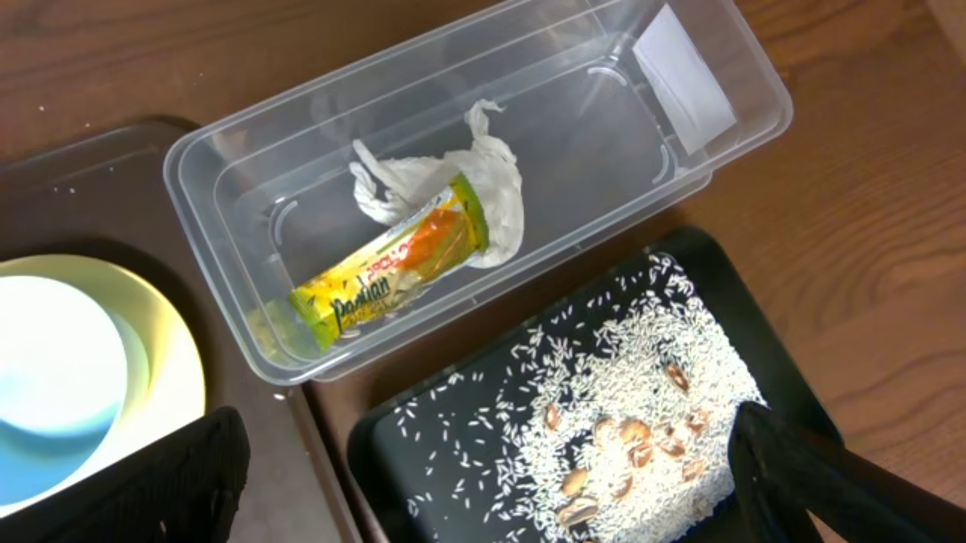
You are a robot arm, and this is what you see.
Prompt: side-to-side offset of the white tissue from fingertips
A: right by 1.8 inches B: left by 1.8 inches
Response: B

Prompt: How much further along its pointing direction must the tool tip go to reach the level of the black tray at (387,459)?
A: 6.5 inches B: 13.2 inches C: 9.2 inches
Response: A

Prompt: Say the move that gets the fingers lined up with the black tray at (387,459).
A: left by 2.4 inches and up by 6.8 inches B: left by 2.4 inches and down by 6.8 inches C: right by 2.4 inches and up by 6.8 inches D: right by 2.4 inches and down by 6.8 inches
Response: B

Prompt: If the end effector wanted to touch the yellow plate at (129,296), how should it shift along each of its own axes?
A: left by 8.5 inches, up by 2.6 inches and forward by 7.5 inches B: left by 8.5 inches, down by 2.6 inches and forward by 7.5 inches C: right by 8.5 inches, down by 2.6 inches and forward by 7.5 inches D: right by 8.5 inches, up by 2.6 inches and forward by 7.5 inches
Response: B

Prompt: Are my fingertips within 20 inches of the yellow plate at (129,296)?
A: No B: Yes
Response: B

